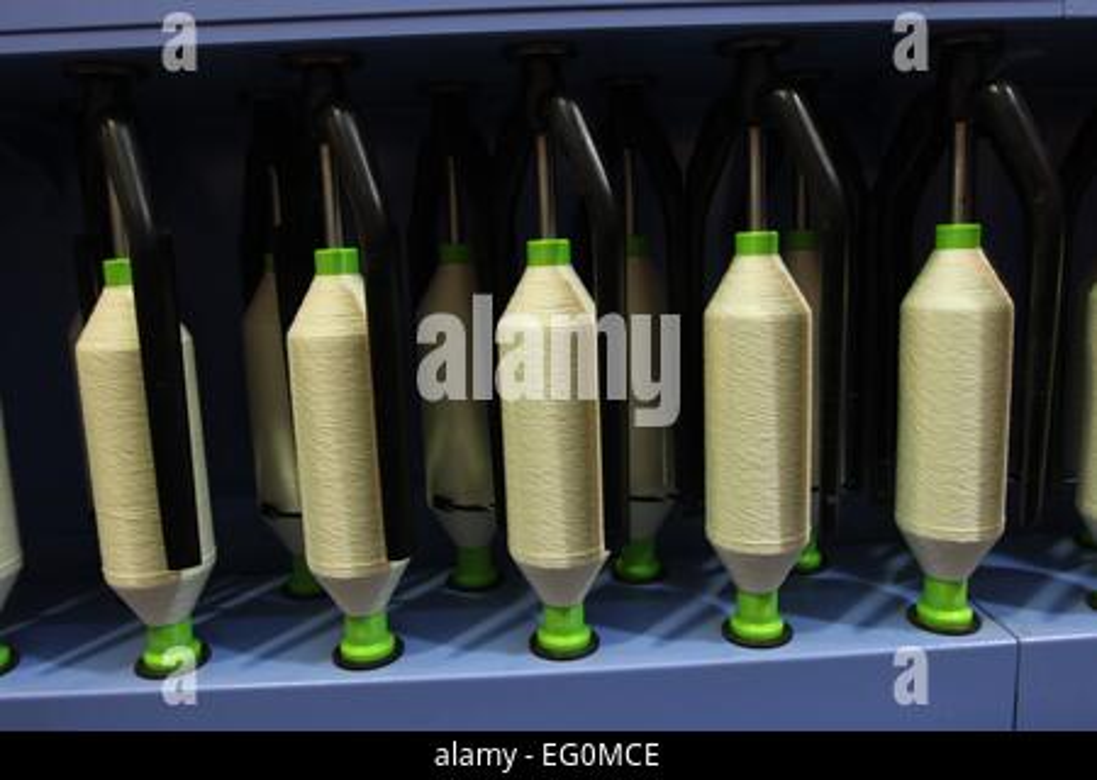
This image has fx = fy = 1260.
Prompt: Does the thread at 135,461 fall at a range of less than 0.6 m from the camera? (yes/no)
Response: no

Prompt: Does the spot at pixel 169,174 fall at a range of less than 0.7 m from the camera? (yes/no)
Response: no

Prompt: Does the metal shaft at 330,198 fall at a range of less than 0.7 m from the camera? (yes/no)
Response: no

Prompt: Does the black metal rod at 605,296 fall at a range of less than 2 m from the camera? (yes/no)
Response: yes

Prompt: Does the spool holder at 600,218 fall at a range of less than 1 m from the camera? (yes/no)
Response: yes

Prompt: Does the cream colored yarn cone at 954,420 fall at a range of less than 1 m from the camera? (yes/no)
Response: yes

